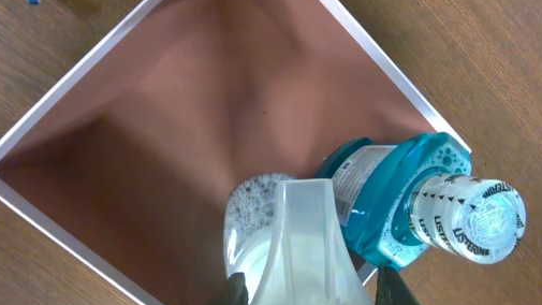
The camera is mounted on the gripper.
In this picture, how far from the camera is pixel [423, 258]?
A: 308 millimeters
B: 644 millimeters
A
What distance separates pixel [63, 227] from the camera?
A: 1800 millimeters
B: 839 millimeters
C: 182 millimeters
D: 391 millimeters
C
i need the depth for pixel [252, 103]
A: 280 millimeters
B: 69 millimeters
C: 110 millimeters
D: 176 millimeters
A
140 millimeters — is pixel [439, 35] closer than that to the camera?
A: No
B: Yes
A
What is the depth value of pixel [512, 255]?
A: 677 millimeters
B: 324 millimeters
B
